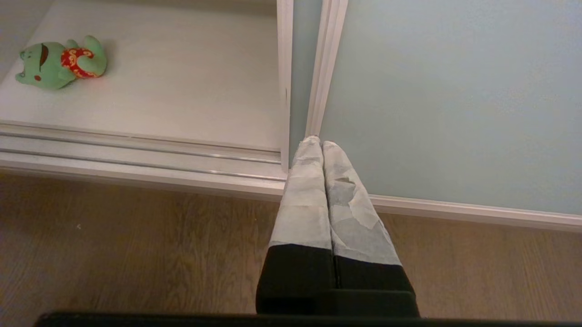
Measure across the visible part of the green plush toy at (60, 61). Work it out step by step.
True size ~ 10.5 cm
Edge pixels: (57, 42), (64, 85)
Apparent size = sqrt((64 - 57)**2 + (85 - 42)**2) = 44 px
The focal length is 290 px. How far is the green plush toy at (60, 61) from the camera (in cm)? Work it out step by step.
Depth = focal length * true size / apparent size = 290 * 10.5 / 44 = 69.2 cm
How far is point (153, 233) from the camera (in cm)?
68.9
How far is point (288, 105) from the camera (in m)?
0.421
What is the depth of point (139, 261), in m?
0.664
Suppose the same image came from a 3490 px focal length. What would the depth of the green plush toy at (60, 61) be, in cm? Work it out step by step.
Depth = focal length * true size / apparent size = 3490 * 10.5 / 44 = 832.8 cm
